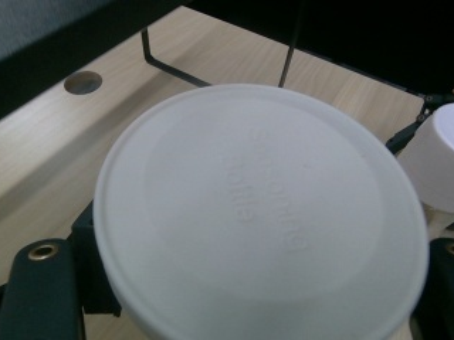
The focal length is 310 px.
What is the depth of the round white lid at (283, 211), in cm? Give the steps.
True span ≈ 7.7 cm
Edges: (94, 211), (422, 211)
Span in pixels = 422 - 94 = 328 px
Distance = focal length × true span / span in pixels = 310 × 7.7 / 328 = 7.3 cm
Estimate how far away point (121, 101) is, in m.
0.393
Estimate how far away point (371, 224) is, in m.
0.071
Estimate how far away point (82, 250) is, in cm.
7.8
